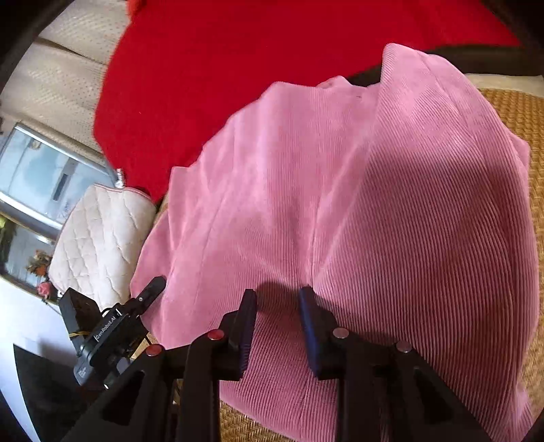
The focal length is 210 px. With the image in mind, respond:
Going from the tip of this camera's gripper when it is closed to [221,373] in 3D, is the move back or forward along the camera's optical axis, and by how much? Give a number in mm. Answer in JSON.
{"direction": "back", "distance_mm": 63}

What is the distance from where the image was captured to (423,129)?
99 millimetres

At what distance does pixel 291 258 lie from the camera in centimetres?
14.7

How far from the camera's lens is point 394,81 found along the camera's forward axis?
0.118 meters

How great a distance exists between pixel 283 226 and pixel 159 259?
7.82 inches

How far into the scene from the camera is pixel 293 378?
10.5 centimetres

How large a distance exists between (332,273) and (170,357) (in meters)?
0.097

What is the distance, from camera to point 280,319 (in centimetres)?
12.9

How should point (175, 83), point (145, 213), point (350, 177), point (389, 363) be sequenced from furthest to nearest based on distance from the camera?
point (145, 213)
point (175, 83)
point (350, 177)
point (389, 363)

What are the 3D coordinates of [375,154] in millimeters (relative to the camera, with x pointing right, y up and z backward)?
(63, 53, -118)

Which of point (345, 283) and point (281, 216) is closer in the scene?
point (345, 283)

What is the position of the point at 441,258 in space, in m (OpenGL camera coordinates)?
(0.083, -0.011, -0.082)

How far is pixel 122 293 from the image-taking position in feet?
1.657

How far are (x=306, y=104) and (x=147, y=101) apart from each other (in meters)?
0.516

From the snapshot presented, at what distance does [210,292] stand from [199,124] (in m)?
0.403

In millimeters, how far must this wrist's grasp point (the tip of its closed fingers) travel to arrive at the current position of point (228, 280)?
52

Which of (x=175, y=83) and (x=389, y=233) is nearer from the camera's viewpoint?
(x=389, y=233)

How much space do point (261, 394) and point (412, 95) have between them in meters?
0.234

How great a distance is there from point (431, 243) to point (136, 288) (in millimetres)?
321

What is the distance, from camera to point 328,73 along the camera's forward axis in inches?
9.59

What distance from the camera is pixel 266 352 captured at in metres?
0.120

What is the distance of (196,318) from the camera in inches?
6.54

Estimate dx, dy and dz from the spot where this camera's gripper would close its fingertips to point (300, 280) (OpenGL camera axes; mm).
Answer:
(14, 8, -8)

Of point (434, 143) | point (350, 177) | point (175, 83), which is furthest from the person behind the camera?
point (175, 83)

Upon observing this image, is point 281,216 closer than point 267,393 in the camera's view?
No

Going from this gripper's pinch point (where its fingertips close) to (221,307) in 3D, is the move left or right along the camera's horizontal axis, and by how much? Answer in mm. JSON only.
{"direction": "left", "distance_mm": 44}

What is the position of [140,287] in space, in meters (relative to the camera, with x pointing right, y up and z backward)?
(-0.188, -0.070, -0.243)
